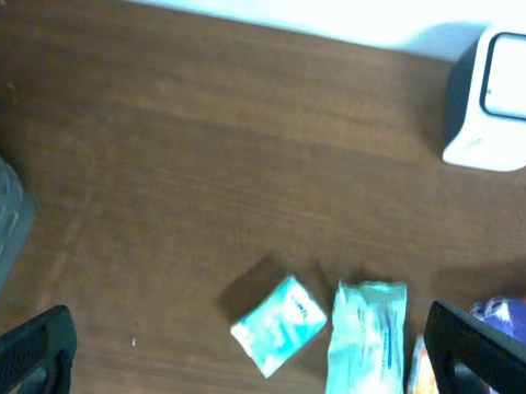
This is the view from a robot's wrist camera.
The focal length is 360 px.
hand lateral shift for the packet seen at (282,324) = 3 cm right
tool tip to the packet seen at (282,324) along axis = 16 cm
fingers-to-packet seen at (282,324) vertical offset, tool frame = 17 cm down
